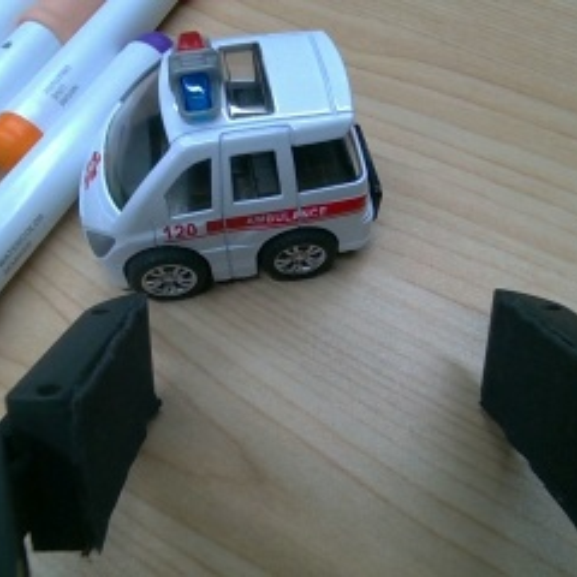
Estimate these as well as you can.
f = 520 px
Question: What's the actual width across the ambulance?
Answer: Around 0.055 m, I'd say.

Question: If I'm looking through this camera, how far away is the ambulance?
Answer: About 0.088 m from the camera.

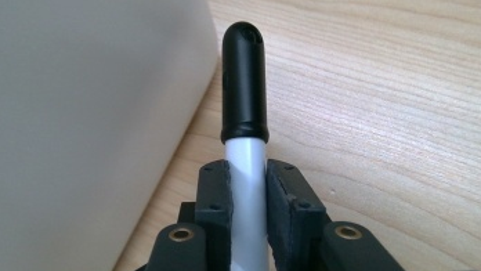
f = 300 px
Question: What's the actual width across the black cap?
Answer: Around 0.014 m, I'd say.

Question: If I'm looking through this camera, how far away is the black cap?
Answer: About 0.095 m from the camera.

